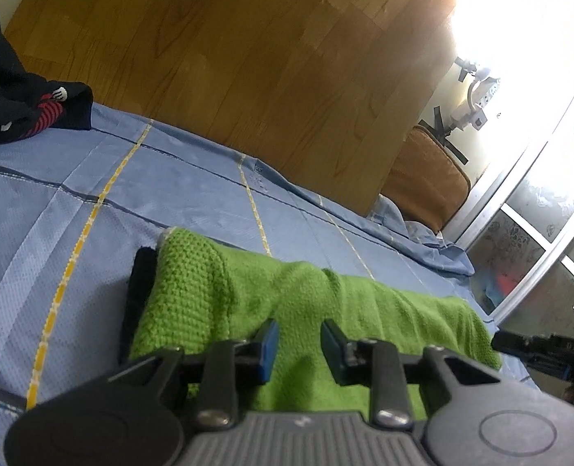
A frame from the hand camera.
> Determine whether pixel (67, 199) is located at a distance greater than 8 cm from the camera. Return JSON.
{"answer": true}
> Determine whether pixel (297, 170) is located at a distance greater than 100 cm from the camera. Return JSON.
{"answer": false}
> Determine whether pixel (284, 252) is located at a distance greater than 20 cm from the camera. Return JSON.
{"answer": true}
